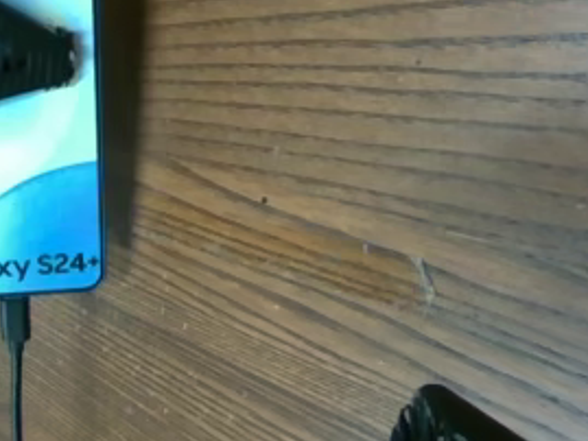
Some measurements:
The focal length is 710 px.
Operator: How far away from the viewer does the surface at [350, 287] sit in mm? Just the number.
Robot: 241
Operator: How far off is the surface at [337, 407] from whoever took this picture in mm? Just the number.
Robot: 254
Operator: Could you estimate how far the surface at [560, 291] is from the camera in mm? Just the number.
Robot: 206
Operator: Which is farther out, the surface at [173, 121] or the surface at [313, 77]?
Robot: surface at [173, 121]
Operator: From the surface at [151, 291], how far is the surface at [560, 291] in mm? Just the number.
Robot: 158
Operator: How far apart, point to point, are the surface at [337, 407] and the surface at [490, 361] in mm? Just the number.
Robot: 58
